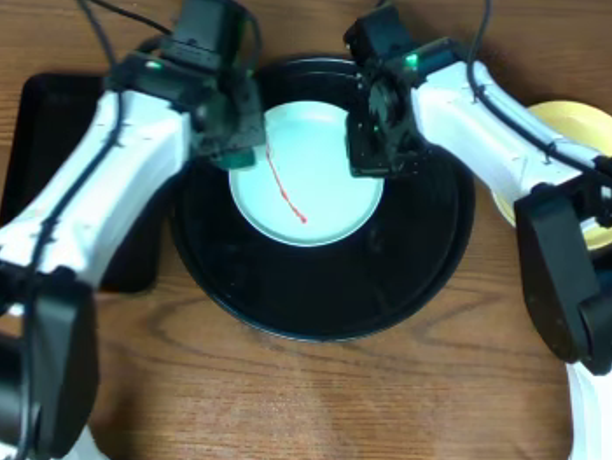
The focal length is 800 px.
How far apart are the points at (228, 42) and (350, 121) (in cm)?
22.3
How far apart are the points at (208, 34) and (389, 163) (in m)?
0.28
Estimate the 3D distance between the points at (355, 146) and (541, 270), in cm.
36.1
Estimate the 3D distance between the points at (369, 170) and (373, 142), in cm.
3.2
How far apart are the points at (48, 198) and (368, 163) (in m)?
0.43
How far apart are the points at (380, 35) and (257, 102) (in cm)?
13.3
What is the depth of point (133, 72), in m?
0.60
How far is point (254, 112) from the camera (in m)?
0.78
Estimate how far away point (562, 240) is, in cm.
51.1
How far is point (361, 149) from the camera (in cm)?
85.7
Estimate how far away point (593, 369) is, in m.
0.55
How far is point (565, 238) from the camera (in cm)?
51.1
